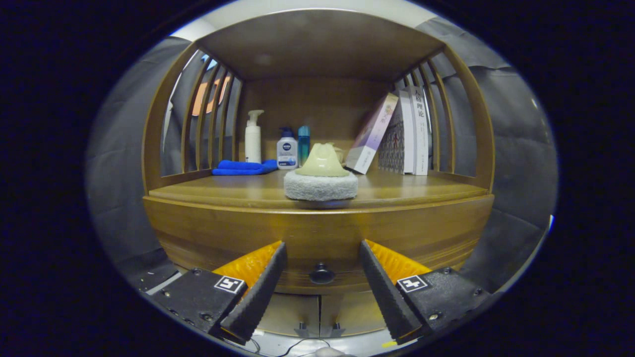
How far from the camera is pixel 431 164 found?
0.310 metres

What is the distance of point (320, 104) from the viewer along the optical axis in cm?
44.2

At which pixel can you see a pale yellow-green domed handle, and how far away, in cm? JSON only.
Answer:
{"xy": [322, 163], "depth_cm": 14.4}

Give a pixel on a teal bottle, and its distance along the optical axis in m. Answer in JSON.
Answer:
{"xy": [303, 141], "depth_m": 0.432}

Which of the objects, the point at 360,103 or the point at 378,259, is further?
the point at 360,103

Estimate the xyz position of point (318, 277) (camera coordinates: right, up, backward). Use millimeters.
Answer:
(-3, -111, -133)

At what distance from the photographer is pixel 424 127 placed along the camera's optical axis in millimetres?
298

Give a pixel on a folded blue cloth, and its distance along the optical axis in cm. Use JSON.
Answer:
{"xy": [243, 167], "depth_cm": 33.2}

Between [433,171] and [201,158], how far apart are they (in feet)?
1.716

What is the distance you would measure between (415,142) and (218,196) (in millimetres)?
387

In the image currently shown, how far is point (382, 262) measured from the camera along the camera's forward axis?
0.337 feet

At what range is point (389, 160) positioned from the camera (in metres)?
0.402

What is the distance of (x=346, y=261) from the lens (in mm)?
147

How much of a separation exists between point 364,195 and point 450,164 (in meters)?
0.234

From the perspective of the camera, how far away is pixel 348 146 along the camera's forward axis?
472 mm

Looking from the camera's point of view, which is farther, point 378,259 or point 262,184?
point 262,184

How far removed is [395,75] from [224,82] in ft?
1.694

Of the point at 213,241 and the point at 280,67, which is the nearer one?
the point at 213,241

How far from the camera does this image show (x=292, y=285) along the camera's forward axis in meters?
0.151

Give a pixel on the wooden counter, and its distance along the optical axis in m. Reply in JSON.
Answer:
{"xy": [421, 191], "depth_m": 0.172}

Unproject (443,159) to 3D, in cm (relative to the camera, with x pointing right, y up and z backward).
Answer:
(25.8, 5.3, -26.5)

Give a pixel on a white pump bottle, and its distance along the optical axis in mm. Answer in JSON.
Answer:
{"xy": [253, 136], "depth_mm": 382}
